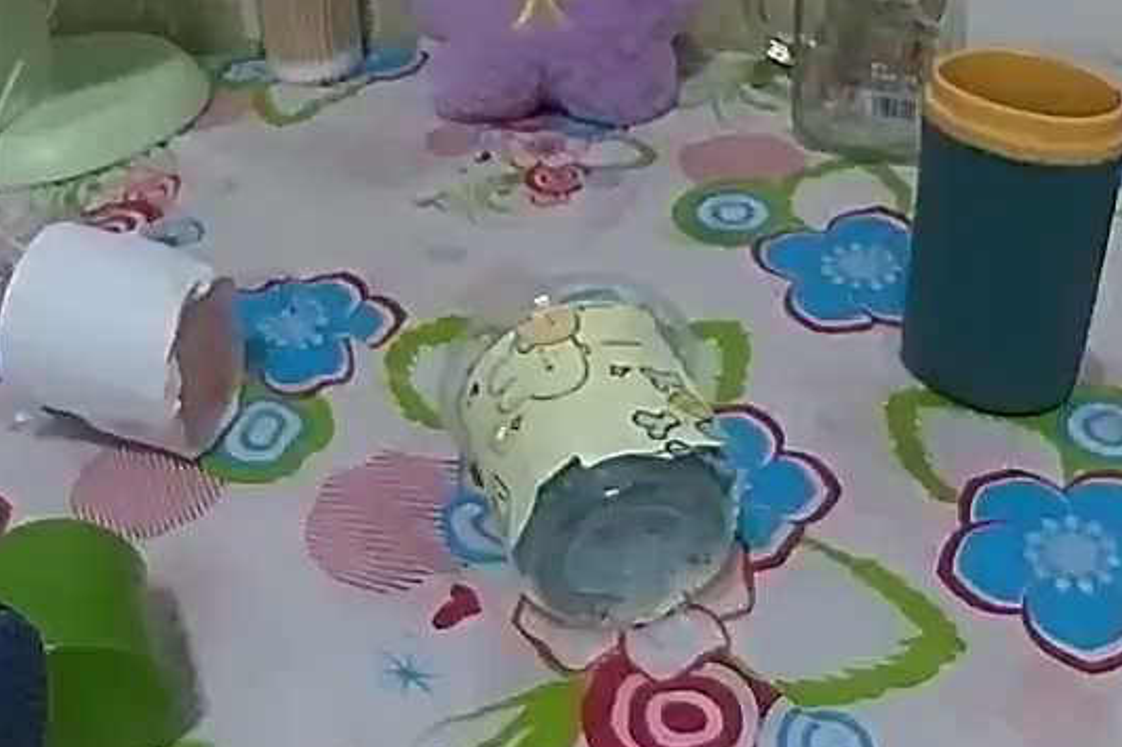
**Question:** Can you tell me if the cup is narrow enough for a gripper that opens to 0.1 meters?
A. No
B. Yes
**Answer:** B

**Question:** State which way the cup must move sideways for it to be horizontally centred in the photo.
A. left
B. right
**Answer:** A

